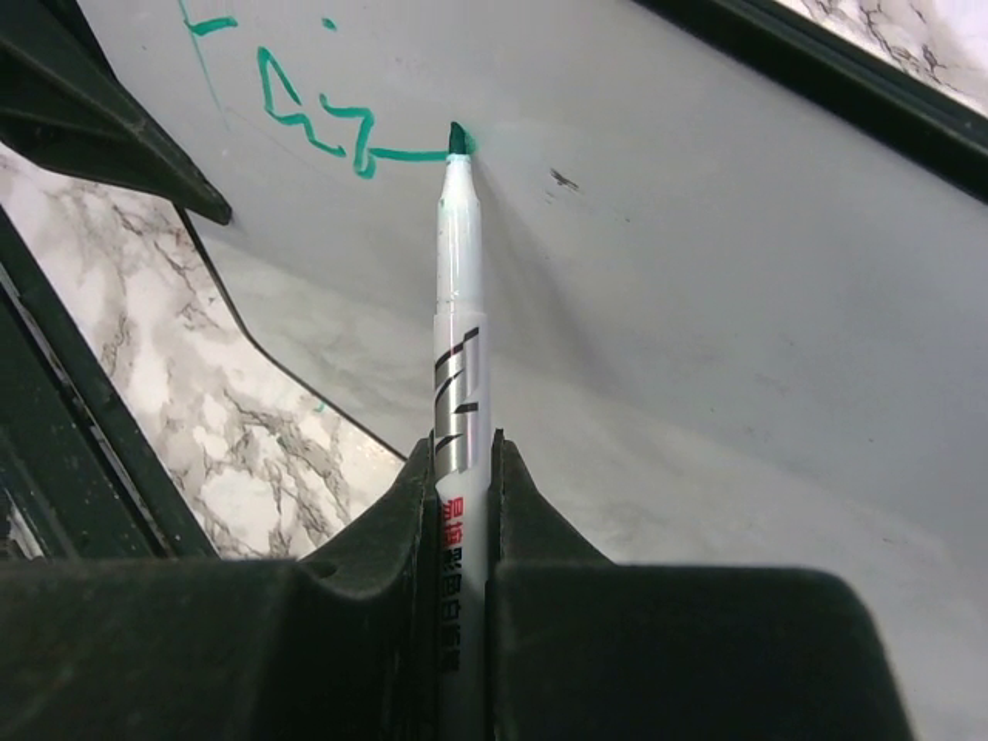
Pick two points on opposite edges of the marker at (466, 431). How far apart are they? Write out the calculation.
Real size ~ 1.0 cm
Opposite edges: (434, 431), (491, 431)
Size in pixels = 491 - 434 = 57 px
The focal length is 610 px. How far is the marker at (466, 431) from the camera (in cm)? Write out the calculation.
Distance = focal length * real size / size in pixels = 610 * 1.0 / 57 = 10.7 cm
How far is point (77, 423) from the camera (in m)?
0.394
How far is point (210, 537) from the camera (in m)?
0.371
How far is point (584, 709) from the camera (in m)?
0.029
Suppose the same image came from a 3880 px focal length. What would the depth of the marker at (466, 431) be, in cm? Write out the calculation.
Distance = focal length * real size / size in pixels = 3880 * 1.0 / 57 = 68.1 cm
